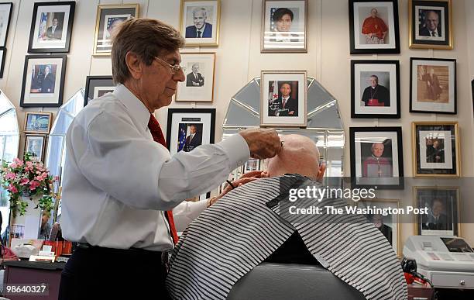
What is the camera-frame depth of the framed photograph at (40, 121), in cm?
370.9
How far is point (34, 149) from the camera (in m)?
3.66
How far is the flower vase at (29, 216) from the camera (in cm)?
352.7
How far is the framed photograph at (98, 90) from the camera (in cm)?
369.5
